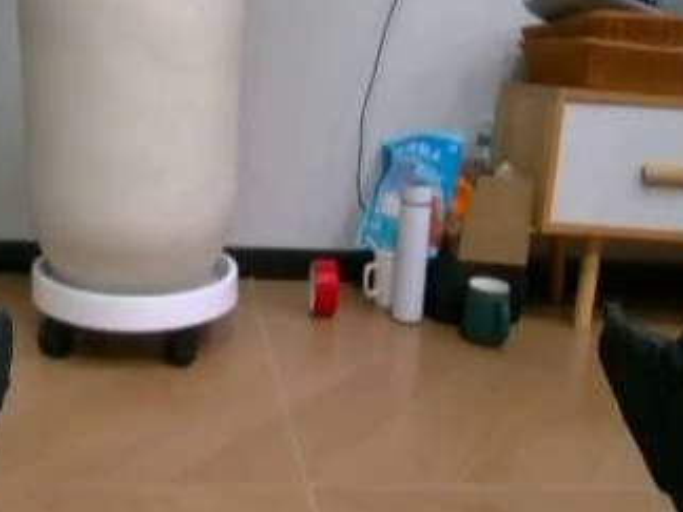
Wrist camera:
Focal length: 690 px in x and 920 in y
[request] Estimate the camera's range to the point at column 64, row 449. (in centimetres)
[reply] 89.7 centimetres
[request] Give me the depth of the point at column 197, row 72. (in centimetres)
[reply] 109.1 centimetres
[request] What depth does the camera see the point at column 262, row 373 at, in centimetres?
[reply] 119.0 centimetres
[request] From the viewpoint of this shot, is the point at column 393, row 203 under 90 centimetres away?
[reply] no
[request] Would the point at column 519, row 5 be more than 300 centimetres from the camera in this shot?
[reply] no
